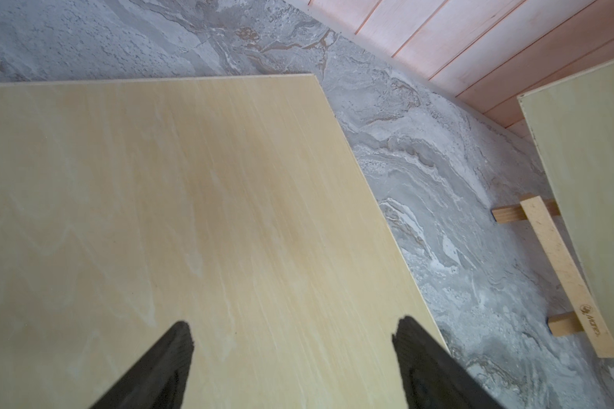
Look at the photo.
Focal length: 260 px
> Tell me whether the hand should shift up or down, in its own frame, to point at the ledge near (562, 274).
The gripper should go down.
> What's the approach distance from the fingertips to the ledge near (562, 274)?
16.5 cm along the approach axis.
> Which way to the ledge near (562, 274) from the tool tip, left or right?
It's right for the ledge near (562, 274).
